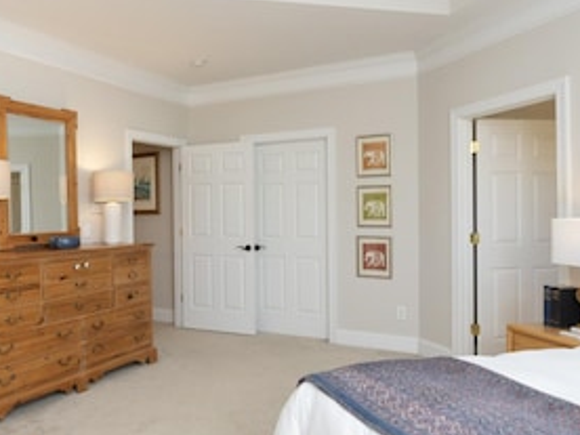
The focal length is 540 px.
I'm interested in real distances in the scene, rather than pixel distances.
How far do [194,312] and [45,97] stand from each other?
2.76 m

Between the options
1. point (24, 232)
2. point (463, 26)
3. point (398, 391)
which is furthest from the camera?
point (463, 26)

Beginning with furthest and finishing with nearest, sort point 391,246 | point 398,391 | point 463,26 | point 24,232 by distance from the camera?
point 391,246, point 463,26, point 24,232, point 398,391

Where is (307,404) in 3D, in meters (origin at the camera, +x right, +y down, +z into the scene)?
(0.04, 0.64, 1.90)

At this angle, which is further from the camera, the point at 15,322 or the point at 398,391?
the point at 15,322

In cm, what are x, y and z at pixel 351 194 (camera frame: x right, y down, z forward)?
(49, -21, 514)

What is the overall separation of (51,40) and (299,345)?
130 inches

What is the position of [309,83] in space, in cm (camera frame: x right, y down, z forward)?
(12, -126, 518)

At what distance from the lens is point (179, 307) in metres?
5.66

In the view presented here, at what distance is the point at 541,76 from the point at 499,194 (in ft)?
3.50

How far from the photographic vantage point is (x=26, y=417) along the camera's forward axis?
2949 mm

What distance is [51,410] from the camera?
3082 mm

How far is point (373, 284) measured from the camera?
5.06m

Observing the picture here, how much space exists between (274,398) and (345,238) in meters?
1.96

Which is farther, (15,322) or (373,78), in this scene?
(373,78)

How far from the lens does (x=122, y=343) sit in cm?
394

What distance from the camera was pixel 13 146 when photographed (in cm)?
343

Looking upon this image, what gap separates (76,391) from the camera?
11.3 ft

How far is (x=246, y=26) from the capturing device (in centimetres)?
380

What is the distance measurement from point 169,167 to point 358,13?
2.89 meters

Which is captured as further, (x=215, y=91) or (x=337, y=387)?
(x=215, y=91)

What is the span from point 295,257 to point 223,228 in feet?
2.52

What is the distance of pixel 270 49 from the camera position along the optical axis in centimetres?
441
